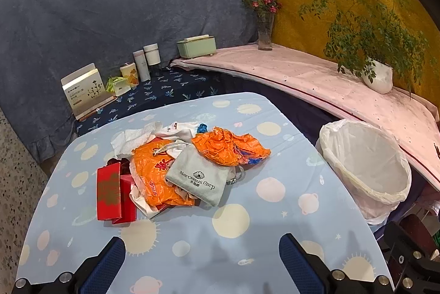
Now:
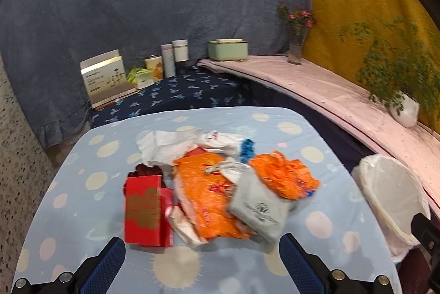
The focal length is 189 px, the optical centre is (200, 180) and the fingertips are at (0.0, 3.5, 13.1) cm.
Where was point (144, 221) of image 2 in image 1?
[110, 200]
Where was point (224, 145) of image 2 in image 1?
[178, 131]
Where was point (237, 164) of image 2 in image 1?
[181, 143]
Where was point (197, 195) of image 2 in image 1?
[146, 172]
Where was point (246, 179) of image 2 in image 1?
[185, 154]
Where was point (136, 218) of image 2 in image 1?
[104, 199]
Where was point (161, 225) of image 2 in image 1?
[123, 202]
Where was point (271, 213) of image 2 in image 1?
[207, 178]
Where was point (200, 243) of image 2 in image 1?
[152, 212]
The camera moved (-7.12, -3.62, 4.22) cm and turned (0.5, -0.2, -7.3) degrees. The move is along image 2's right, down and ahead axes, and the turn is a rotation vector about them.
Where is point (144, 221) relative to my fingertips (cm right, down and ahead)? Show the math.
Match in image 1: (110, 200)
Lens distortion: too large to triangulate
Depth ≈ 22.5 cm
Right of the camera ≈ -7.1 cm
Down from the camera ≈ 5.1 cm
Offset = (right, down, depth) − fingertips = (-7.1, 5.1, 22.5) − (0.0, 3.5, 13.1) = (-7.1, 1.6, 9.4) cm
Between the fingers? no
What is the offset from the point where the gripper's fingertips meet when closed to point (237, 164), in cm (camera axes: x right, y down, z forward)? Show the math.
Match in image 1: (181, 143)
Lens distortion: small
Corrected for the turn = (181, 143) rotated by (-0.5, 0.2, 7.3) degrees = (186, 143)
Disparity in x = 186 − 237 = -51 px
Pixels from centre = 186 − 200 = -14 px
Depth = (focal length × move right − pixels from centre × move ahead) ÷ disparity = (189 × (-7.12) − (-14) × 4.22) ÷ (-51) = (-1345.68 − (-59.08)) ÷ (-51) = -1286.6 ÷ (-51) = 25.2 cm
Right of the camera = (x − centre x) × depth ÷ focal length = (237 − 200) × 25.2 ÷ 189 = 4.9 cm
Down from the camera = (y − centre y) × depth ÷ focal length = (164 − 180) × 25.2 ÷ 189 = -2.1 cm
Offset = (right, down, depth) − fingertips = (4.9, -2.1, 25.2) − (0.0, 3.5, 13.1) = (4.9, -5.6, 12.1) cm
Between the fingers? no
